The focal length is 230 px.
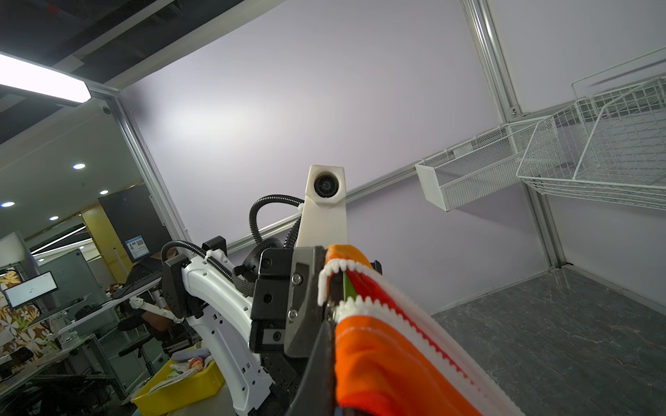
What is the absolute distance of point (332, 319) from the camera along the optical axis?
89 millimetres

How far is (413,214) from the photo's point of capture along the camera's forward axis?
69.4 centimetres

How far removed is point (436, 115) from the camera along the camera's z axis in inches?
25.72

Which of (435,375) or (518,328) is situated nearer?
(435,375)

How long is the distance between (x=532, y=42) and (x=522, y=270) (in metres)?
0.567

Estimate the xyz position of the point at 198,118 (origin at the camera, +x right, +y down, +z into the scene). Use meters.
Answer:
(-0.409, -0.227, 0.688)

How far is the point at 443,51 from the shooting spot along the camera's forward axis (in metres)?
0.633

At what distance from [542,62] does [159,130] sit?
1002 millimetres

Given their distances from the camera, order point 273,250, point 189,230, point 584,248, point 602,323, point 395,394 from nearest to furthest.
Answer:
point 395,394
point 273,250
point 602,323
point 584,248
point 189,230

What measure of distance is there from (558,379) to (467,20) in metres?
0.769

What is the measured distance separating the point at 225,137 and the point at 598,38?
83.1 centimetres

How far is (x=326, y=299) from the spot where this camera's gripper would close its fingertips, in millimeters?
13

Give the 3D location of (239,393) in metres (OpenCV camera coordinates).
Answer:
(-0.170, 0.316, 0.407)

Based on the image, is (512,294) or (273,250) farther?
(512,294)

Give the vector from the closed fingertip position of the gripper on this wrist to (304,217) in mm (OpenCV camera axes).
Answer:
(-28, -36, 110)

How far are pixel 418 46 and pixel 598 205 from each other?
552 millimetres

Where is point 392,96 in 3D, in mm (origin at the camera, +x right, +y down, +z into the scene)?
(155, -271, 654)

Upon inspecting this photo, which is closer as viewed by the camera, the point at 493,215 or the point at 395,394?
the point at 395,394

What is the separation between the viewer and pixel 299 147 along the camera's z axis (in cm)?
68.3

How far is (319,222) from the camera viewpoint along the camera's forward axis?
0.666 ft

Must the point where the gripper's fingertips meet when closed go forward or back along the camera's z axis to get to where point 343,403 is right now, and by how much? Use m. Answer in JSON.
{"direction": "back", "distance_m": 0.037}

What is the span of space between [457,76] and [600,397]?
26.28 inches

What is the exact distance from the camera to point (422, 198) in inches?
27.06

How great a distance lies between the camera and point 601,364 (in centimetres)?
39.3

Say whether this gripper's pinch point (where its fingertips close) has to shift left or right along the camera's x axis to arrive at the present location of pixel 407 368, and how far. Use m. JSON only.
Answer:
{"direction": "right", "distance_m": 0.021}

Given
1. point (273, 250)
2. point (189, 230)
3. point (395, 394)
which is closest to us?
point (395, 394)

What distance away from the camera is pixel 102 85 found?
653mm
